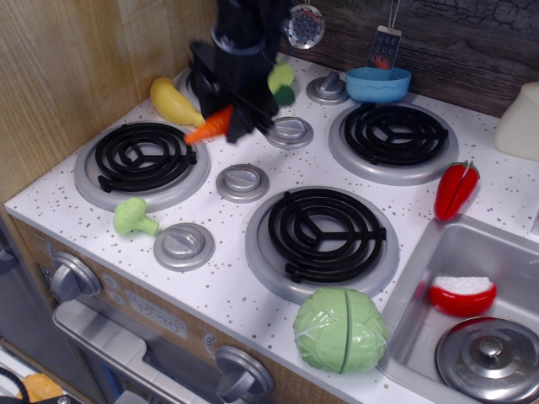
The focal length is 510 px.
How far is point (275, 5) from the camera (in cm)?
35.5
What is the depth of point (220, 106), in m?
0.480
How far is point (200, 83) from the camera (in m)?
0.440
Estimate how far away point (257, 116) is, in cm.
42.8
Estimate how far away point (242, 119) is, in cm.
42.5
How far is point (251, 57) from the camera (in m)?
0.393
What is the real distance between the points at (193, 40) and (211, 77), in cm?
3.4
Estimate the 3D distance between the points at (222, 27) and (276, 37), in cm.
4.7
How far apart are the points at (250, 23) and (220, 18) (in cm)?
2.7
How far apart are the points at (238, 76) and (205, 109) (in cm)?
7.5
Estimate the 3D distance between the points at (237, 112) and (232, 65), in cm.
4.3
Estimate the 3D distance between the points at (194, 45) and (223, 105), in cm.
7.0
